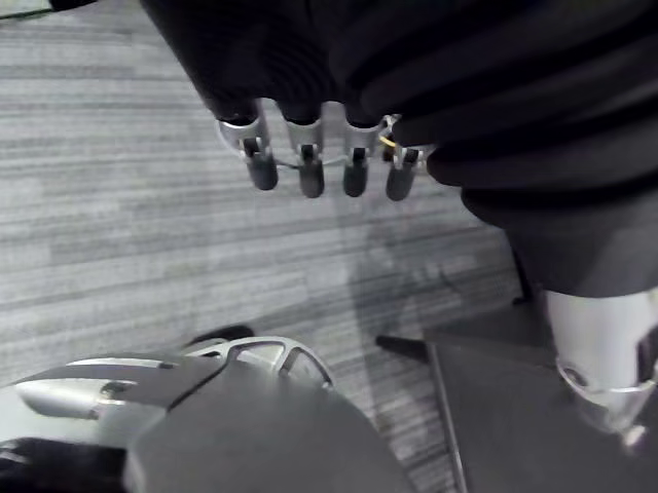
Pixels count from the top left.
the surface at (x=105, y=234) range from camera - 21.1 inches
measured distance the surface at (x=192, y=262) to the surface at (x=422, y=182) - 22.1 inches
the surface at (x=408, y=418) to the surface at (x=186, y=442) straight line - 26.4 inches
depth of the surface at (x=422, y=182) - 30.9 inches
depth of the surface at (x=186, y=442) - 4.3 inches
